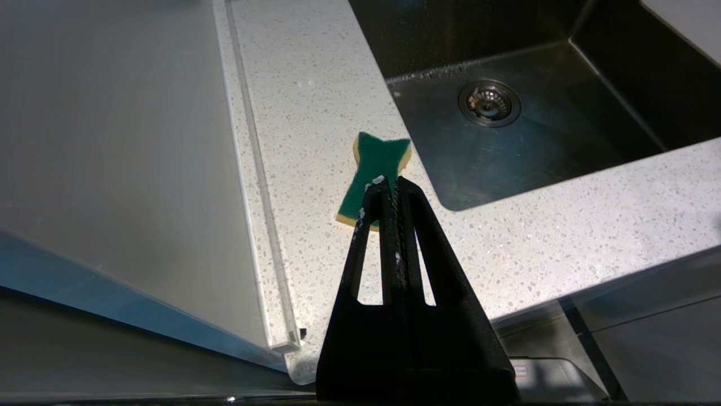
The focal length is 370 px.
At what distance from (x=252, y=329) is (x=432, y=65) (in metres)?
0.660

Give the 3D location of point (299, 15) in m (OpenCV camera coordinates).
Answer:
(-0.080, -0.253, 0.486)

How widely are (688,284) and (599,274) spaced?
0.593 m

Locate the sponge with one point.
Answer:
[377,170]

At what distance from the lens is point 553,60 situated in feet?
2.463

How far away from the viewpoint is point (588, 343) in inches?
42.84

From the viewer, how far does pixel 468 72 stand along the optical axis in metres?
0.743

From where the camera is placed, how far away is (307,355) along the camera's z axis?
28.1cm

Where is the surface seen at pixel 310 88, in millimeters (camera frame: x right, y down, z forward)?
(-57, -135, 421)

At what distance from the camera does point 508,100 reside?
27.87 inches

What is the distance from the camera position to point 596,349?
1.057m

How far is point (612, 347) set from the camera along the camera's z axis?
3.228ft

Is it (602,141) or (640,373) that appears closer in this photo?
(602,141)

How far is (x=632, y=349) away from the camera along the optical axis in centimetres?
90.9

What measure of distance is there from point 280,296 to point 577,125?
2.144ft

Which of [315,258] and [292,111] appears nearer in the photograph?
[315,258]

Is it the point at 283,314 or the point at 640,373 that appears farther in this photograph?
the point at 640,373

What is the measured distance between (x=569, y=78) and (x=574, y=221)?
0.522 meters
